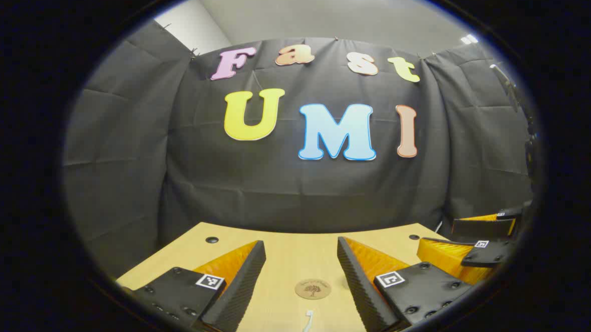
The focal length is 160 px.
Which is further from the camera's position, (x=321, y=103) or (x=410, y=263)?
(x=321, y=103)

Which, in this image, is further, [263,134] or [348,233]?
[263,134]

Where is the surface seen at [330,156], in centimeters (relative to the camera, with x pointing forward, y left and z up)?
(81.4, -18.3, 5.8)

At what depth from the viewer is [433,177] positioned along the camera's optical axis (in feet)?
2.568

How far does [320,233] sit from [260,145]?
62.8 centimetres

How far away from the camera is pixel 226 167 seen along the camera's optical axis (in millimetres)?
823

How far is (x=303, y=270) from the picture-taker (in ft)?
1.408

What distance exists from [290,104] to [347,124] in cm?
34.1

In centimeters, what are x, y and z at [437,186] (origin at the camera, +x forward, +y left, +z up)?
(77.8, -99.3, -15.2)

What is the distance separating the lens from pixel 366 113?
816 millimetres

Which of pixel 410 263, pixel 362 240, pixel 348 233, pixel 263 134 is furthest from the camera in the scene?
pixel 263 134

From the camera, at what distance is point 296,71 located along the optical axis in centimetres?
84.8

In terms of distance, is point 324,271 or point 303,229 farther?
point 303,229

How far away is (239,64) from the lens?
0.855 m

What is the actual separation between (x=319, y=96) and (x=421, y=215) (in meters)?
1.092

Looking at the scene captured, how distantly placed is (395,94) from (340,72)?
404mm

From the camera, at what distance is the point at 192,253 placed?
0.432 metres

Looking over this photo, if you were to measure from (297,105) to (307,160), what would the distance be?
0.353 metres

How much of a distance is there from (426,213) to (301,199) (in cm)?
88.7

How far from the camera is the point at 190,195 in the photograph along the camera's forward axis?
0.816 metres

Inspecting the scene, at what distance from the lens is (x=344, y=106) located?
2.725 ft

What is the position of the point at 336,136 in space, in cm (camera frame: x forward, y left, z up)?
(81.7, -21.6, 18.1)

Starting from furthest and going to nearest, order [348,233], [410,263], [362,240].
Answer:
[348,233]
[362,240]
[410,263]
